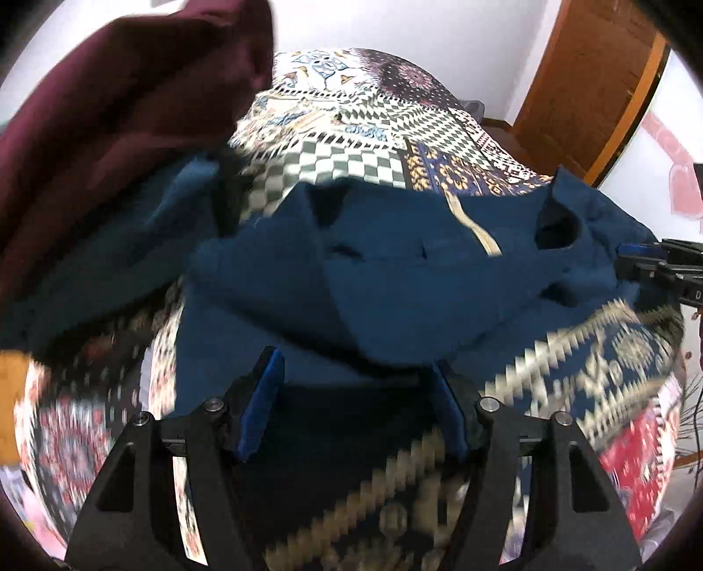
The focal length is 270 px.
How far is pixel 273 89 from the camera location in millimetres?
337

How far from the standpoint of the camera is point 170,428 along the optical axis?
6.3 cm

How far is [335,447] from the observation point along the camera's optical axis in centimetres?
10.3

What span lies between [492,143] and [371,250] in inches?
17.51

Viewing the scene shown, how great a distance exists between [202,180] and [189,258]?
5.4 centimetres

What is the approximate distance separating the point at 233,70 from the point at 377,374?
0.17m

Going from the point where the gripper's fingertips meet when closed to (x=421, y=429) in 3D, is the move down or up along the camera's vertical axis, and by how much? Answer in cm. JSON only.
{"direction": "down", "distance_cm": 2.9}

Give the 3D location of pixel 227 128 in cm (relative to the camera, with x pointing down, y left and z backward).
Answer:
(-8.6, 6.8, -11.9)

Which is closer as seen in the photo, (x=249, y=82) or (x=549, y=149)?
(x=249, y=82)

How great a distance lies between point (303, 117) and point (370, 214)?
0.596ft

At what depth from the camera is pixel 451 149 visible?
372 mm

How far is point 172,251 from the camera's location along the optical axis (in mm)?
137

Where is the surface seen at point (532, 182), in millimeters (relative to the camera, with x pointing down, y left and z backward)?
(-164, -289, -342)

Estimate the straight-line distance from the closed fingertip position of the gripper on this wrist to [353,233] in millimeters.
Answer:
87

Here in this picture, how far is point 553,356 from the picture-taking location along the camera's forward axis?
0.12m

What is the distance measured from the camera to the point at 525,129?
1.46 m

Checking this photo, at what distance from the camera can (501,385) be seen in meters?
0.12

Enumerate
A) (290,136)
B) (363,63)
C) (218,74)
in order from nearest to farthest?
(218,74) → (290,136) → (363,63)

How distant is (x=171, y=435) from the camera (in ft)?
0.20

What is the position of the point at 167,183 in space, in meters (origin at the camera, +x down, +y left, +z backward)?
(-0.051, 0.093, -0.107)

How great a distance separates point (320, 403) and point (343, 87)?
1.614 feet

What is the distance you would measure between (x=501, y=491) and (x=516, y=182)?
1.462 ft

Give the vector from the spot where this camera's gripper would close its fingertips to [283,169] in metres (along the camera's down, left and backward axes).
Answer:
(-0.141, 0.062, -0.099)

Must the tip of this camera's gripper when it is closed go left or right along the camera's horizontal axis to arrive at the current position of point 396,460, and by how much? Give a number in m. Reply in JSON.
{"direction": "right", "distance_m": 0.019}

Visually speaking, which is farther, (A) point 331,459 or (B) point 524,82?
(B) point 524,82

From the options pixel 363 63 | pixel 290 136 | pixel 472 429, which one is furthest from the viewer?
pixel 363 63

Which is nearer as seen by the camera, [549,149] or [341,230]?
[341,230]
